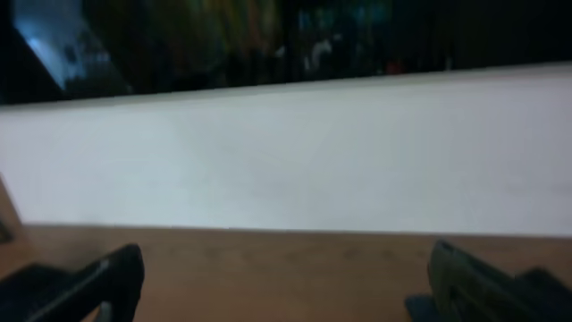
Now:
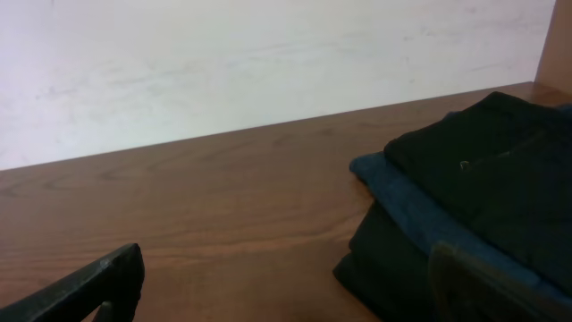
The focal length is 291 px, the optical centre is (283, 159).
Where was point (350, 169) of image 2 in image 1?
[405, 305]
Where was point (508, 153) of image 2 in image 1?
out of view
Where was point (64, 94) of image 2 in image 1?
[195, 185]
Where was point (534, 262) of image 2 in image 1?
out of view
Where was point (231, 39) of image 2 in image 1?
[323, 170]
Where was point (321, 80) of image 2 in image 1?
[389, 207]
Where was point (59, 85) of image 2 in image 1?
[194, 179]
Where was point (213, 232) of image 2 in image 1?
out of view
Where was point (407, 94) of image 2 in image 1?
[464, 229]
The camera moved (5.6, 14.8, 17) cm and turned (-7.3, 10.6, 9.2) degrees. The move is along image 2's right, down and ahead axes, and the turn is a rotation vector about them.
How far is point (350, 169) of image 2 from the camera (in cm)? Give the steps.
In image 1: (405, 305)
Lens distortion: small
Corrected for the turn = (405, 305) rotated by (7.3, -10.6, -9.2) degrees = (358, 239)
Shift in y = 239 - 169 = 70 px
Pixels from centre = 239 - 159 = 80 px
Depth = (focal length × move down - pixels from centre × move ahead) / shift = (291 × 14.8 - 80 × 17) / 70 = (4306.8 - 1360) / 70 = 2946.8 / 70 = 42.1 cm
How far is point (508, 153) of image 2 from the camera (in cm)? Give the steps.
In image 1: out of view, so can't triangulate
Depth by eye ≈ 33.0 cm
